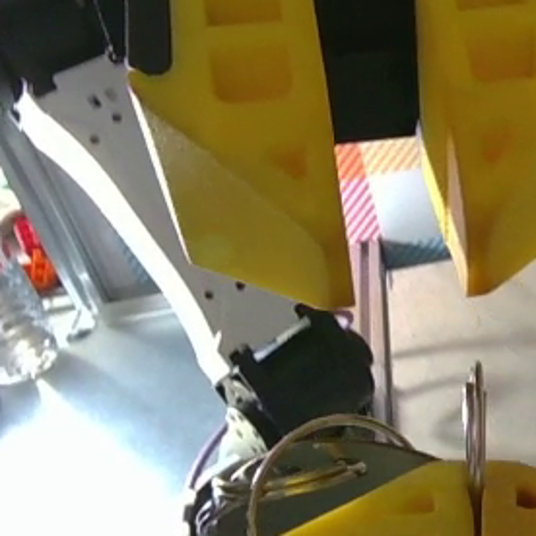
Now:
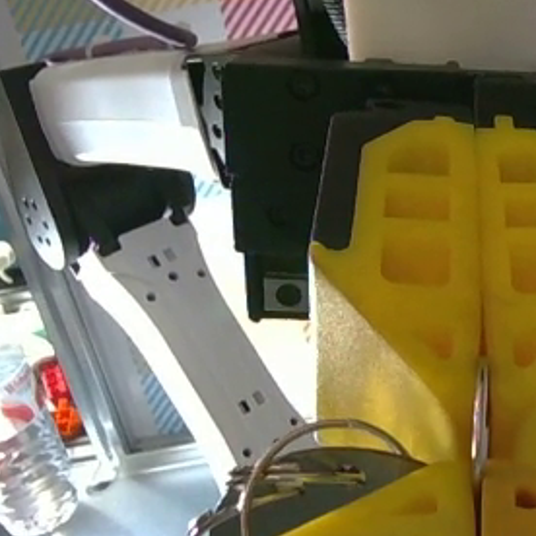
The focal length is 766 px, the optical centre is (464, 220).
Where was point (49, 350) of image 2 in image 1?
[15, 202]
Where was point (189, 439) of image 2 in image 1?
[159, 290]
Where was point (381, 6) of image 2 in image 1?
out of view
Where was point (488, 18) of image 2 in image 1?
out of view
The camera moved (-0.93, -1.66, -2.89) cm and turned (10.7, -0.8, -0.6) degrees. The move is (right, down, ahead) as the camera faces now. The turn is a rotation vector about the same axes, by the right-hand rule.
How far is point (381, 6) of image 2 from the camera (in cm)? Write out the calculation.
In image 1: out of view, so can't triangulate
Depth by eye ≈ 15.6 cm
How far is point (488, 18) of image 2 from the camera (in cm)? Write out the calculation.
In image 1: out of view, so can't triangulate
Depth by eye ≈ 16.1 cm
